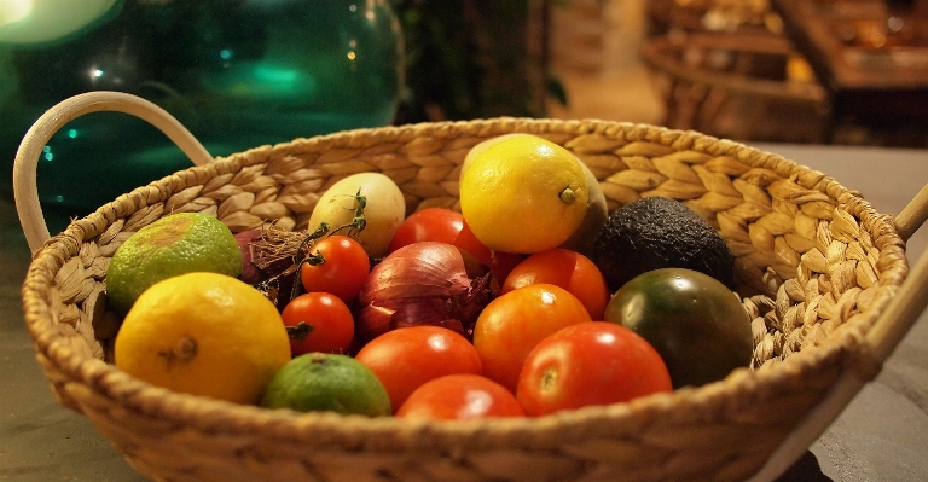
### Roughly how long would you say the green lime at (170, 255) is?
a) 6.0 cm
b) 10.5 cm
a) 6.0 cm

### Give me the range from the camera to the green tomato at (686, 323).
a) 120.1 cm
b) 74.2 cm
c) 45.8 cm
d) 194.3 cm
c) 45.8 cm

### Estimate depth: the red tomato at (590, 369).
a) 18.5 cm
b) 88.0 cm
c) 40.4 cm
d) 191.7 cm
c) 40.4 cm

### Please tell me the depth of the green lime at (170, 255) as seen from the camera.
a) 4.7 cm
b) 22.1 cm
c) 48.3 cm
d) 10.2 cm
c) 48.3 cm

